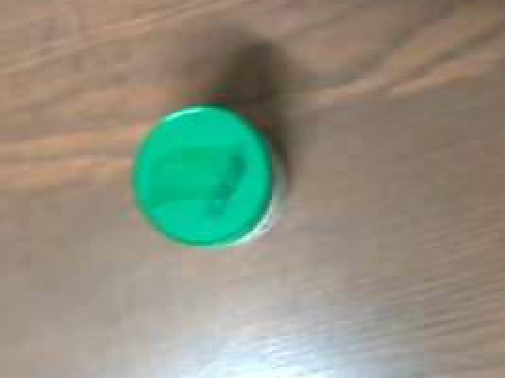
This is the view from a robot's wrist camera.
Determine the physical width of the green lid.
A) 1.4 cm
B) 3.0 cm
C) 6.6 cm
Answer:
C
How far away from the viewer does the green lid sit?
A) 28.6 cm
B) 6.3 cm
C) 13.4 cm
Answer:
A
